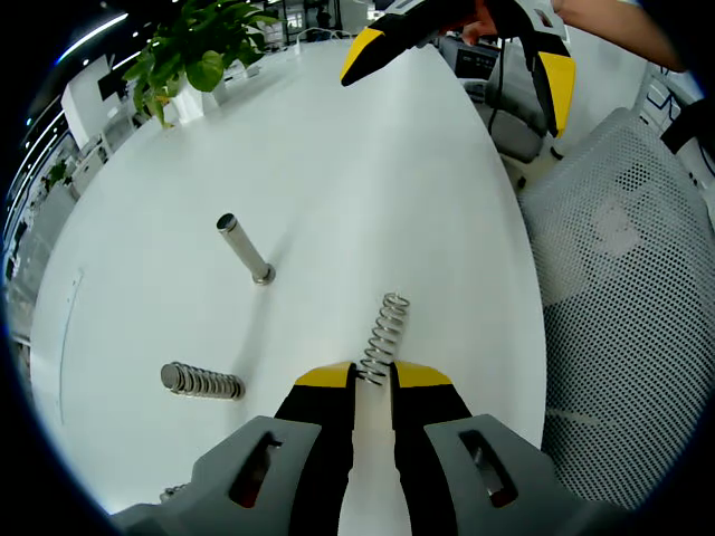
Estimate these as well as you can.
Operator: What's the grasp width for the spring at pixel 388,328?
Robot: 0.6 inches.
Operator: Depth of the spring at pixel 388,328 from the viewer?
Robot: 5.3 inches.
